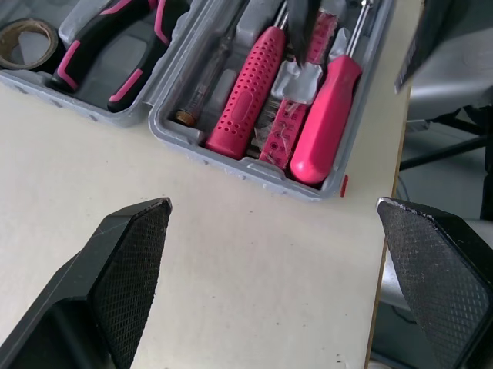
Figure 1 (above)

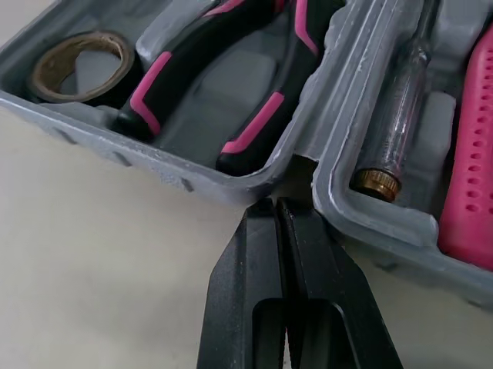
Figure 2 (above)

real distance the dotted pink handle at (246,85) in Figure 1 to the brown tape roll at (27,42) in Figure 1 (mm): 152
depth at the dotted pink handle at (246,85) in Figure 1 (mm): 195
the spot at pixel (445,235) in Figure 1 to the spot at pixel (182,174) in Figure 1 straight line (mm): 153
